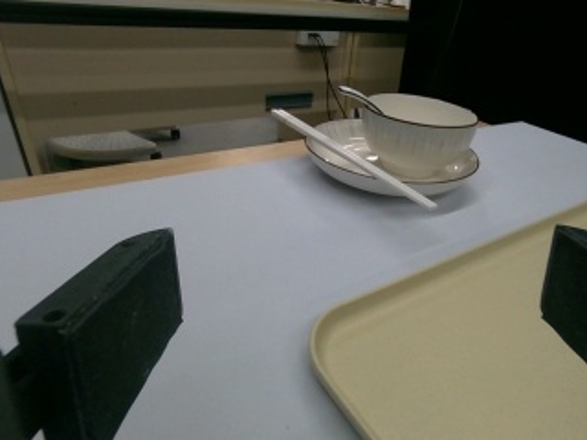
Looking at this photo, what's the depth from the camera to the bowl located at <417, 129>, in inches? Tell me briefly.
Its depth is about 13.5 inches.
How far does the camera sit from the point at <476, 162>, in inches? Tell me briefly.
Roughly 15.2 inches from the viewpoint.
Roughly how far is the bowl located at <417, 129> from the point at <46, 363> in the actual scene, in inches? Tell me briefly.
The distance is about 13.1 inches.
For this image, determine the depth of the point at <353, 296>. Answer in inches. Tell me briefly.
Roughly 9.9 inches from the viewpoint.
